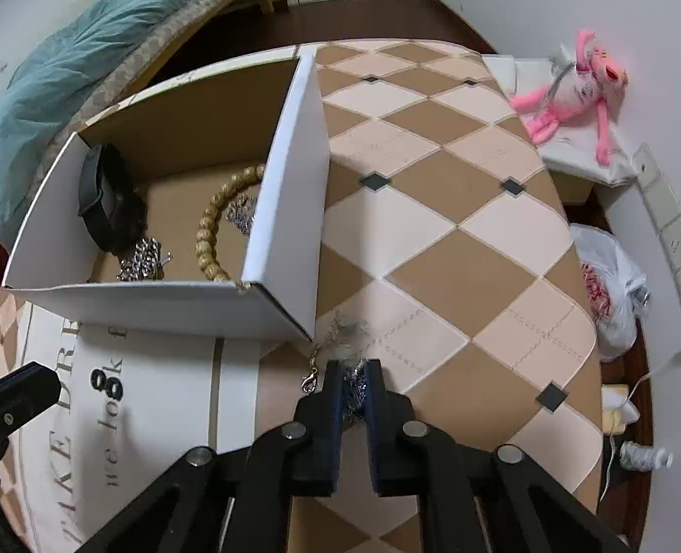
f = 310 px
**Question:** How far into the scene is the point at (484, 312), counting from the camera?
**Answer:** 13.2 cm

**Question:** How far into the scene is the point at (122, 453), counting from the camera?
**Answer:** 12.0 cm

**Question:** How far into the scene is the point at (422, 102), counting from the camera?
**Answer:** 19.9 cm

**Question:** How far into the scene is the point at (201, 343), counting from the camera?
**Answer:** 14.2 cm

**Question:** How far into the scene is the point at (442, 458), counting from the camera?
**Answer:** 6.3 cm

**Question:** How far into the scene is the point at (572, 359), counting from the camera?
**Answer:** 11.5 cm

